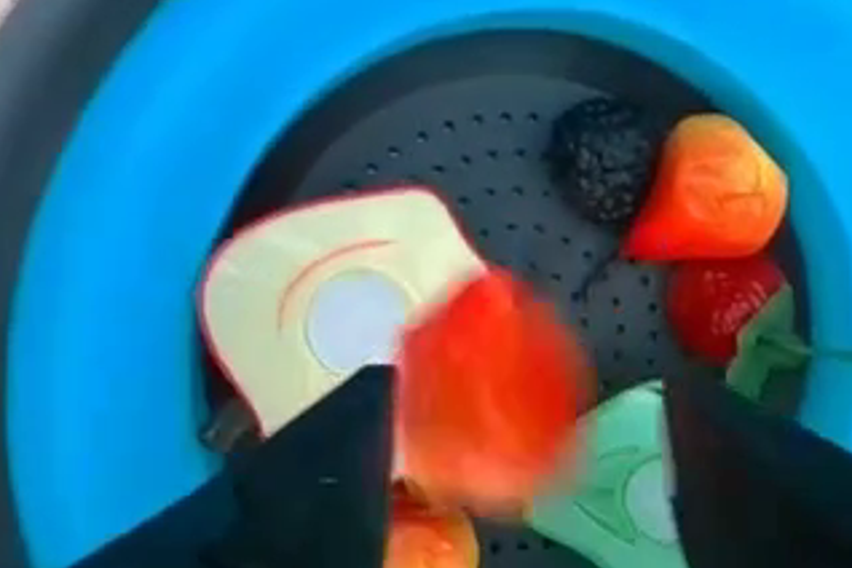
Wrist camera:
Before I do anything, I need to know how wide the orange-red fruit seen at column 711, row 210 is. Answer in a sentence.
It's about 2.7 centimetres across.

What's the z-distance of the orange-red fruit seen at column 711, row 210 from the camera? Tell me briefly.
Close to 18.2 centimetres.

